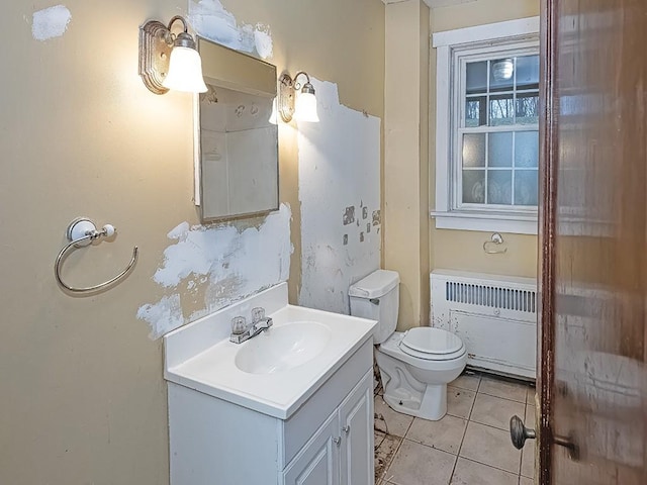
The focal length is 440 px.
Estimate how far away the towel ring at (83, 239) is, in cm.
106.3
